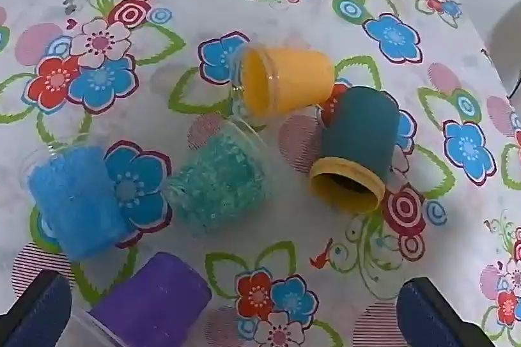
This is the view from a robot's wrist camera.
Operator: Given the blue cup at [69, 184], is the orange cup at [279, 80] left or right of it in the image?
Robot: Right
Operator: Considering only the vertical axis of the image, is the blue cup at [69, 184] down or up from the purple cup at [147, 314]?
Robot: Up
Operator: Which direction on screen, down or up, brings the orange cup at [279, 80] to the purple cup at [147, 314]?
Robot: Down
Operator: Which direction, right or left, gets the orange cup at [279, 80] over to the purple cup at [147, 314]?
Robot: Left
